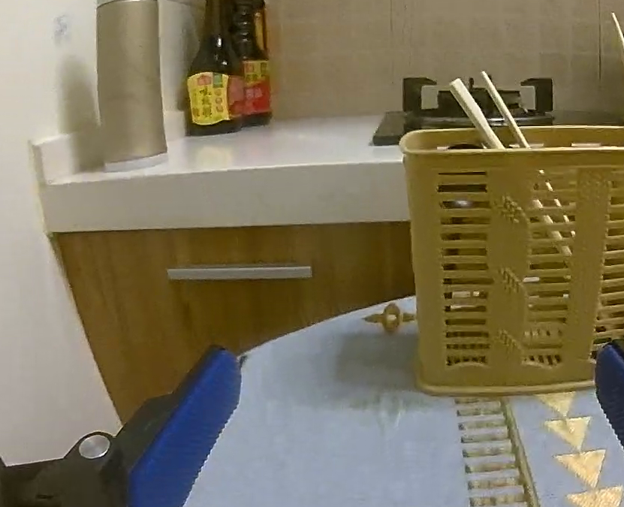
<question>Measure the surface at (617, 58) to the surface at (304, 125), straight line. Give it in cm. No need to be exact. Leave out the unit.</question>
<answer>68</answer>
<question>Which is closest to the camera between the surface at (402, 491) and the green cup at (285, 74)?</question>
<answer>green cup not found</answer>
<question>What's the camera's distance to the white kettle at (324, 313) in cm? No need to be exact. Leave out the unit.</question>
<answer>not in this picture</answer>
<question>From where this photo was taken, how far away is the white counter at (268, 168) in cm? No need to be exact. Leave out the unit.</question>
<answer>38</answer>
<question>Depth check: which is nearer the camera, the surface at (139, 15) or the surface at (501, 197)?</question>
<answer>surface at (501, 197)</answer>
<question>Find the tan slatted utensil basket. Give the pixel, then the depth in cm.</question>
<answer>(569, 266), 21 centimetres</answer>
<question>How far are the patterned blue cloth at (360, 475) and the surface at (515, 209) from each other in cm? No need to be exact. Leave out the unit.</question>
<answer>15</answer>
